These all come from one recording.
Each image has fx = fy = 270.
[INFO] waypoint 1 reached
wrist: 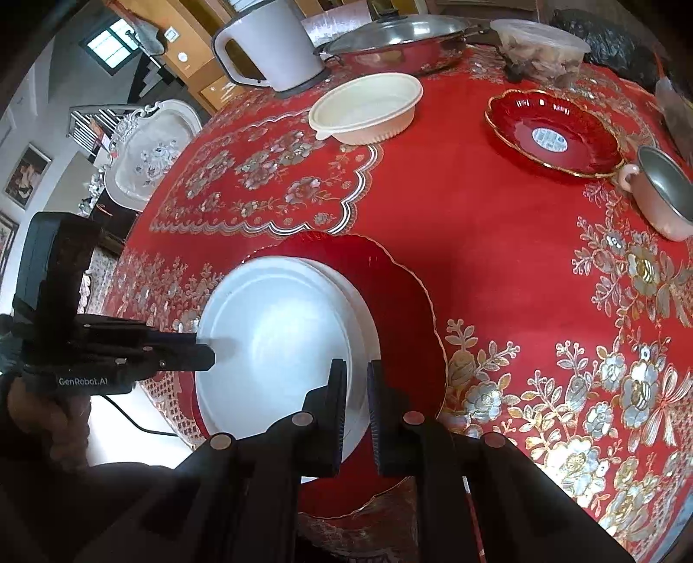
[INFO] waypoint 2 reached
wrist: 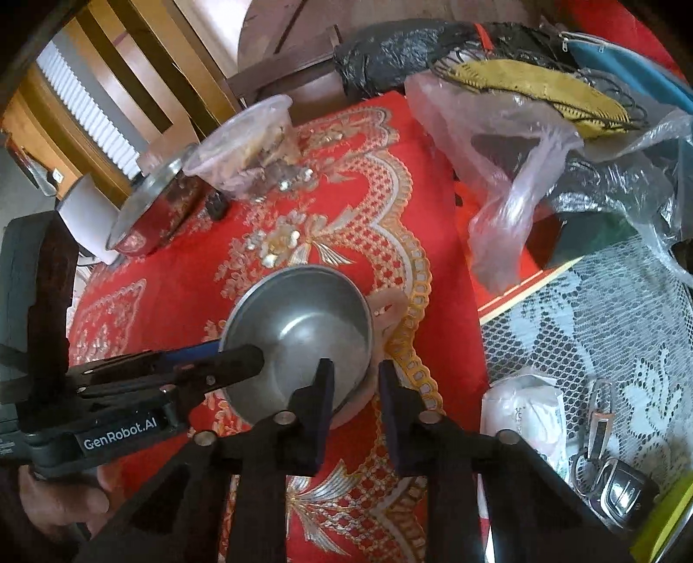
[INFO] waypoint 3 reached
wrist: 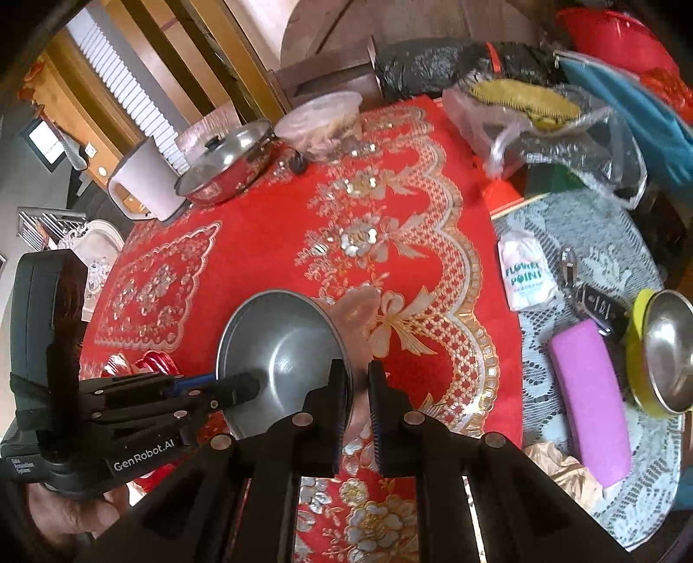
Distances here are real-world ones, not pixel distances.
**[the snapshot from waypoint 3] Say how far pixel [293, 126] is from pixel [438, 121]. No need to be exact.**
272 mm

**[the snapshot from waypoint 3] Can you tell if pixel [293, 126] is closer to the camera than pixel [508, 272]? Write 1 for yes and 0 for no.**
0

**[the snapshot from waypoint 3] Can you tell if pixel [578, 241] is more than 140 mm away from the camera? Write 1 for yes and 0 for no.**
1

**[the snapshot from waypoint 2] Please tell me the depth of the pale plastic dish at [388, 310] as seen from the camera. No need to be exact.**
184 mm

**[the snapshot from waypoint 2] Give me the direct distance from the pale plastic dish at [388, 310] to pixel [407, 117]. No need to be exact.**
294 mm

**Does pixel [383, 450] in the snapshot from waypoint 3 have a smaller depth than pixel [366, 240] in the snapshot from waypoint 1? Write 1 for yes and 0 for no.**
1

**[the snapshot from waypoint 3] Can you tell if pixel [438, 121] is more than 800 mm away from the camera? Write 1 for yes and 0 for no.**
0

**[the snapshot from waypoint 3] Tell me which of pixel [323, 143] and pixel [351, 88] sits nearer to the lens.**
pixel [323, 143]

